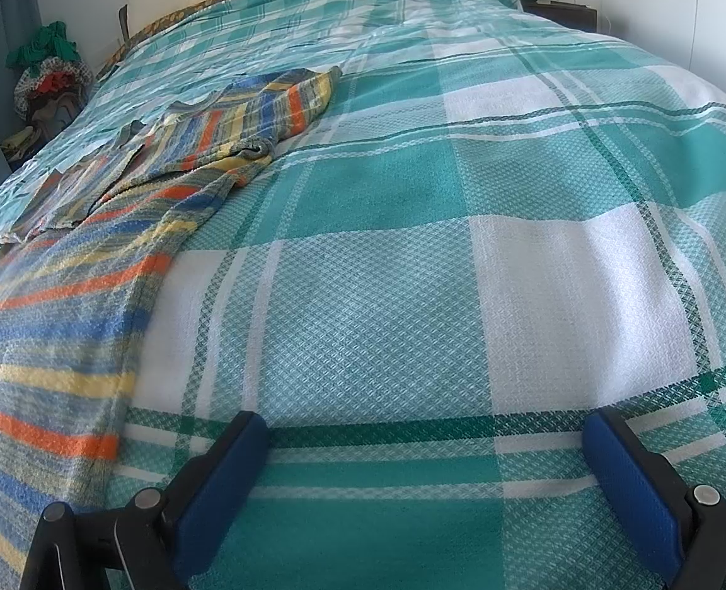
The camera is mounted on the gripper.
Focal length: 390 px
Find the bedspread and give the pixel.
(480, 249)
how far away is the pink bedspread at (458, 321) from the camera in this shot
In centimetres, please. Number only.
Not in view.
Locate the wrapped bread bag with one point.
Not in this picture.
